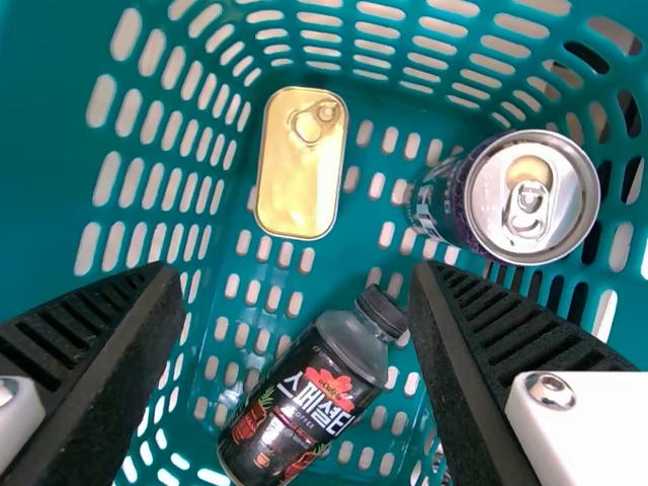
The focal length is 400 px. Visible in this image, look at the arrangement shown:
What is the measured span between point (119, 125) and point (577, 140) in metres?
0.233

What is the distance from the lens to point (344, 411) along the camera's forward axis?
0.840 feet

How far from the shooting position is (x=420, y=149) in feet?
1.009

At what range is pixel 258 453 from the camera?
0.262 meters

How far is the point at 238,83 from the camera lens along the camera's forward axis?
26.8 centimetres

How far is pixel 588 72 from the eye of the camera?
0.625ft

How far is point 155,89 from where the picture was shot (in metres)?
0.193

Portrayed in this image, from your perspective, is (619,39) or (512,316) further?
(619,39)

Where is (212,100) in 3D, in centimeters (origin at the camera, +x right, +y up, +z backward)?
(-7.0, 8.5, -24.5)

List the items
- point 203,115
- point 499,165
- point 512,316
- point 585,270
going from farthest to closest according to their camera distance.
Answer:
1. point 203,115
2. point 585,270
3. point 499,165
4. point 512,316

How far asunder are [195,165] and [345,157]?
0.117 m

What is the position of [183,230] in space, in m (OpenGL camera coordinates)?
(-0.092, 0.004, -0.258)

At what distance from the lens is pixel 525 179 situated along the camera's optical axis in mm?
160

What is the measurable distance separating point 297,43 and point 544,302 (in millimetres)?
216

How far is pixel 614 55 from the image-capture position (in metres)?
0.175

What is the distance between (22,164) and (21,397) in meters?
0.107

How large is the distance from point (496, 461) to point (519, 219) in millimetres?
122

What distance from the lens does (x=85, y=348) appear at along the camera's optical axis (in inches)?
3.25

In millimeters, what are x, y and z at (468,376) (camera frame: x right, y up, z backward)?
(28, -27, -77)

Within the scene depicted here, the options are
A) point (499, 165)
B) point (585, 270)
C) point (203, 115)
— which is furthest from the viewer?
point (203, 115)

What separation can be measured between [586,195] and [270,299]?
23.4 centimetres

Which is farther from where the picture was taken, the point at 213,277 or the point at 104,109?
the point at 213,277
